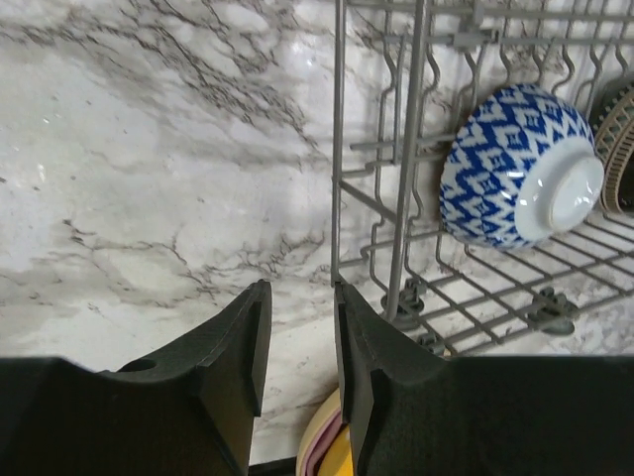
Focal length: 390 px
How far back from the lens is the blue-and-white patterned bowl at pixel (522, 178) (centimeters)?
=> Maybe 22.7 centimeters.
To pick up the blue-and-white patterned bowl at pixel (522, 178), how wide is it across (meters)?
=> About 0.093 meters.
